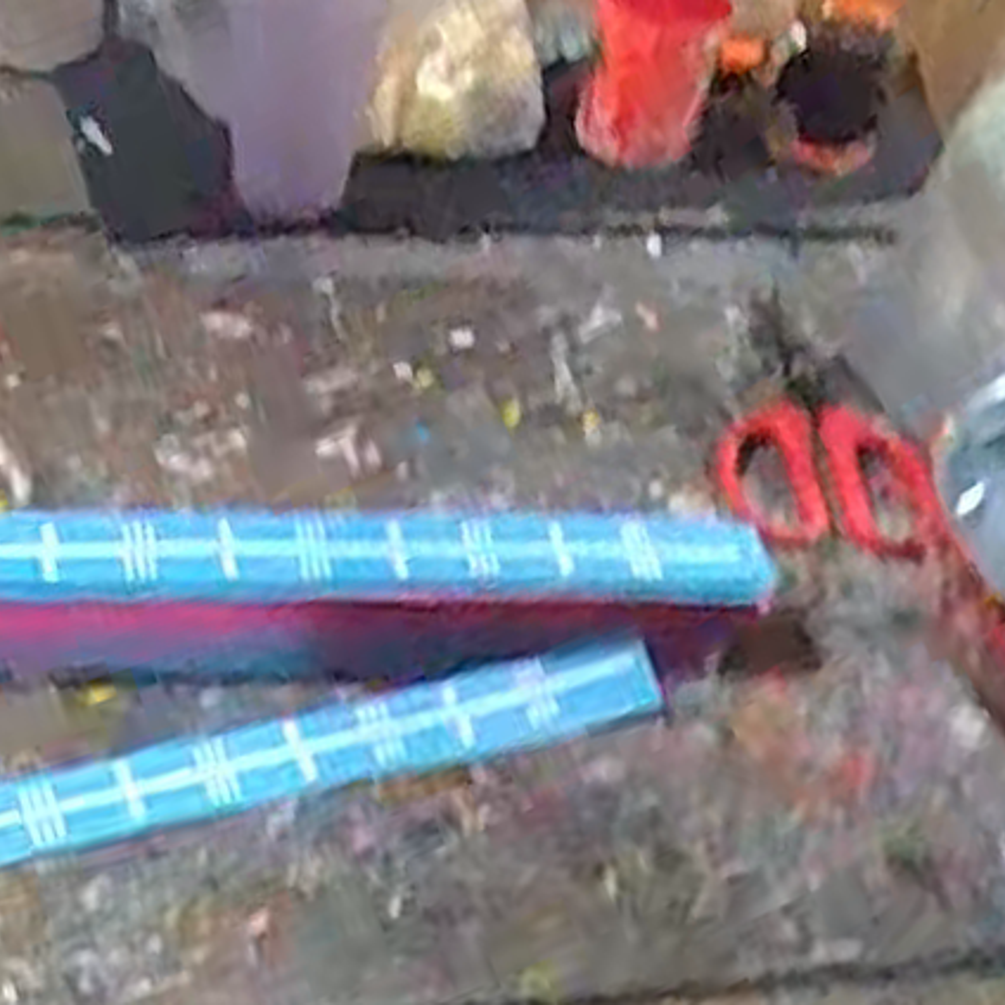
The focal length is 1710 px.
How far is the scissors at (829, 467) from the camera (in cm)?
77.4
